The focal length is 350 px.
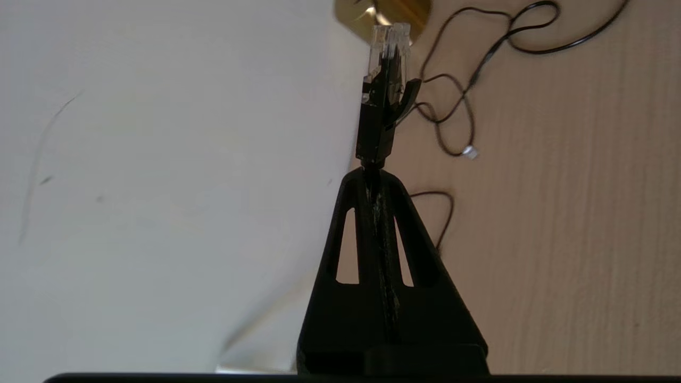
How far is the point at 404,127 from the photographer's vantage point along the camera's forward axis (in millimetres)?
532

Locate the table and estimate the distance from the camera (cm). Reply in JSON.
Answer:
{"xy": [574, 239], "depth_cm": 33.8}

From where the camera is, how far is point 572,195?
0.35 metres

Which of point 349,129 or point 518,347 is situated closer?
point 518,347

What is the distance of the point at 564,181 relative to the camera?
0.35 metres

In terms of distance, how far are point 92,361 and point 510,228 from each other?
48.1cm

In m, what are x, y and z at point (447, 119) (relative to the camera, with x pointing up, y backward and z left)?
(0.106, -0.478, -0.148)

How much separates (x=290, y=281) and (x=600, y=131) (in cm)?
43.4

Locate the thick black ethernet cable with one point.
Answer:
[376, 128]

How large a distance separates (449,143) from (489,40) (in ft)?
0.48

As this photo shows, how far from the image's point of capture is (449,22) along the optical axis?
51.4cm

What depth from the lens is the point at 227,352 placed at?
1.532 ft

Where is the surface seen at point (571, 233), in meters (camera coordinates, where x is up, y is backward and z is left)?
(-0.037, -0.341, -0.230)

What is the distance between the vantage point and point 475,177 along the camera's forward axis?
0.43 meters

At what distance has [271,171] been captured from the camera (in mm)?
506

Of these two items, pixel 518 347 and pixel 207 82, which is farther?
pixel 207 82

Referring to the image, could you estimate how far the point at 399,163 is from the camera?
20.58 inches

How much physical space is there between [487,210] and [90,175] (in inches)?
17.55

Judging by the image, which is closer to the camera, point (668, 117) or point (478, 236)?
point (668, 117)
